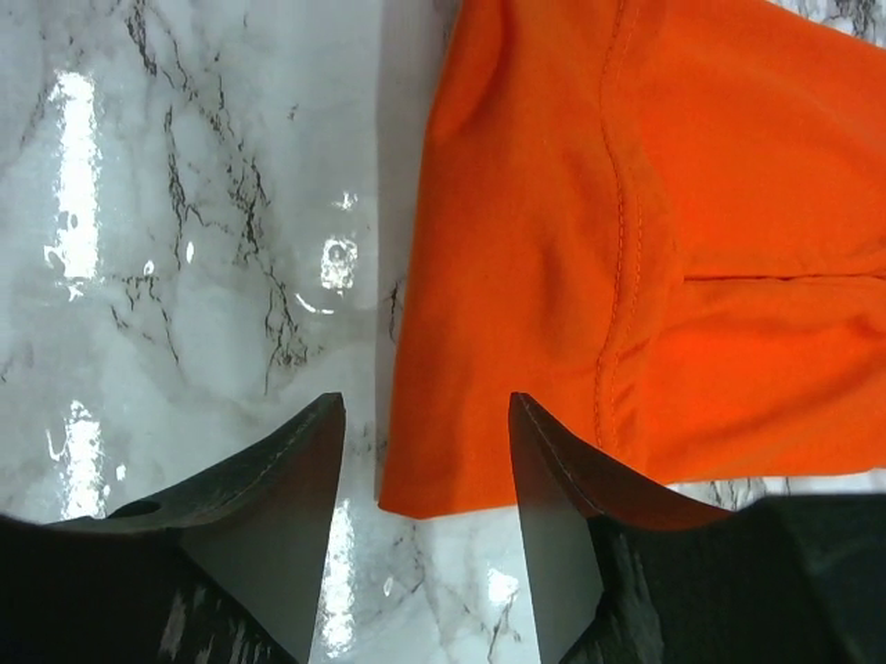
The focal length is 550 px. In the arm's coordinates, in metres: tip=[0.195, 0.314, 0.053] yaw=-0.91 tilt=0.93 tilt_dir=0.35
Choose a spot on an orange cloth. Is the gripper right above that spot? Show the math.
Orange cloth: at (651, 242)
Where the gripper would land: (394, 396)
Offset right in the image ≈ 0.086 m
Offset up in the image ≈ 0.051 m
Image right, in the arm's axes = (cos(yaw), sin(yaw)) = (cos(-0.91), sin(-0.91)) = (0.614, -0.790)
Image up, in the arm's axes = (-sin(yaw), cos(yaw)) = (0.790, 0.614)
Move = offset right × image right + offset up × image up = 0.086 × (0.614, -0.790) + 0.051 × (0.790, 0.614) = (0.093, -0.037) m
New position = tip + move = (0.195, 0.314) + (0.093, -0.037) = (0.288, 0.277) m
Distance to move = √(0.093² + (-0.037)²) = 0.100 m
Lined up (within 0.02 m)? 0.100 ≥ 0.02, so no
